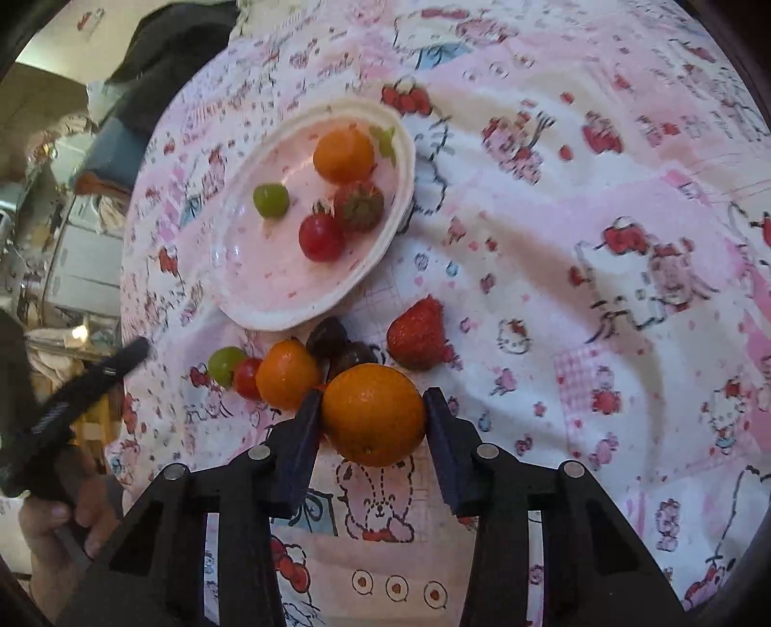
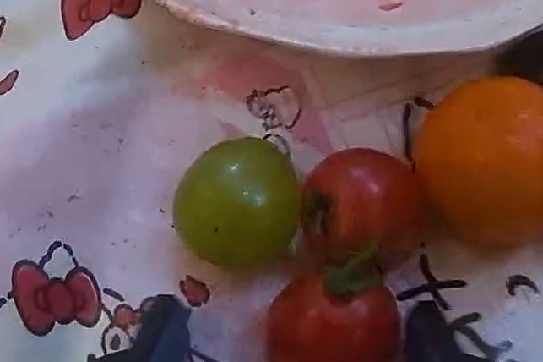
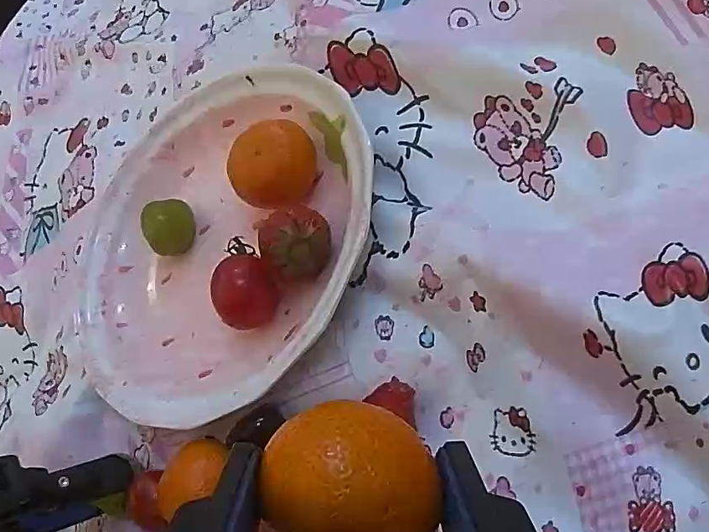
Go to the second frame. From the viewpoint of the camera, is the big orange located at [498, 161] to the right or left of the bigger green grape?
right

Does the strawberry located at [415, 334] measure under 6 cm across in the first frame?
yes

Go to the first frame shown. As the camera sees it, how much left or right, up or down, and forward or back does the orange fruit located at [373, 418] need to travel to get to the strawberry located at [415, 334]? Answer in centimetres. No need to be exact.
2 to the right, 3 up and 4 forward

